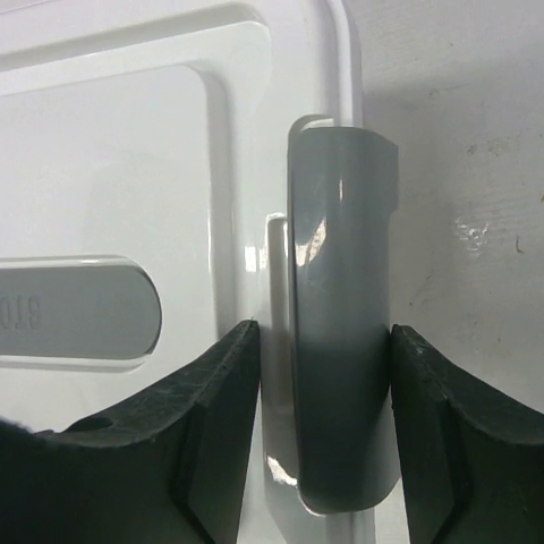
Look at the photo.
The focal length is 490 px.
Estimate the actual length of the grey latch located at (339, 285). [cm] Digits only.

10.5

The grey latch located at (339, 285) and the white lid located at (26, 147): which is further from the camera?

white lid

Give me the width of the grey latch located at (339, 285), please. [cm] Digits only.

2.8

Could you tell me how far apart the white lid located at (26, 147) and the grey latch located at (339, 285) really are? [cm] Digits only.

12.8

